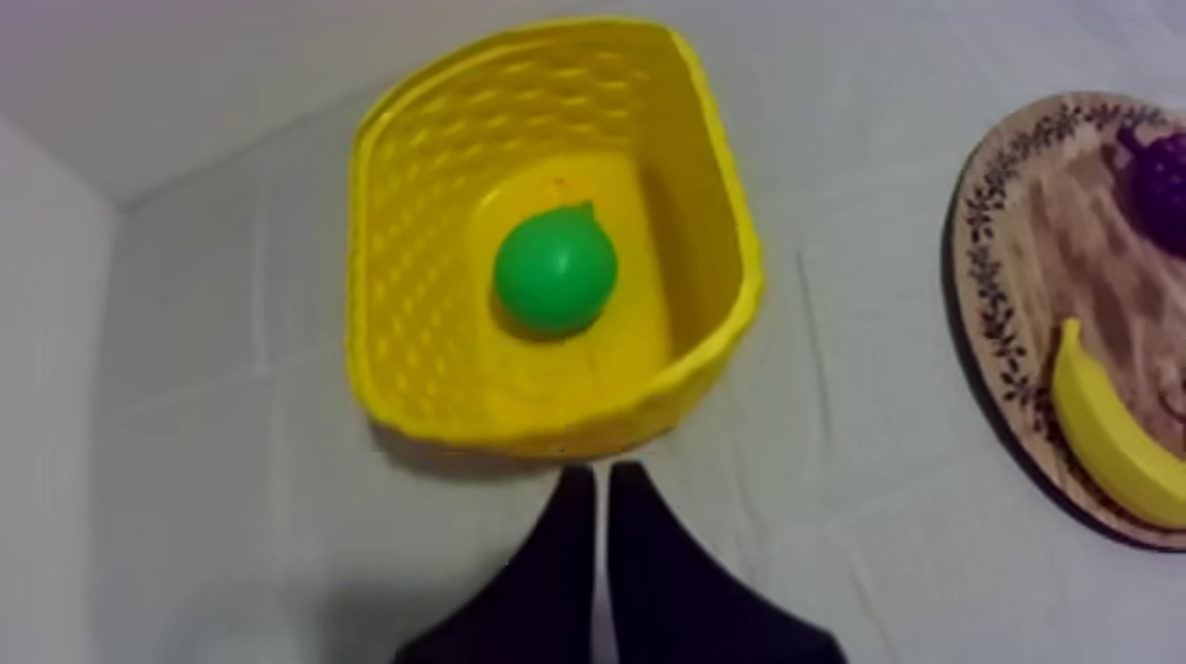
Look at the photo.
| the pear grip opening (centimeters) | 7 |
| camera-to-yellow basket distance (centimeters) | 32 |
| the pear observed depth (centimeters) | 38 |
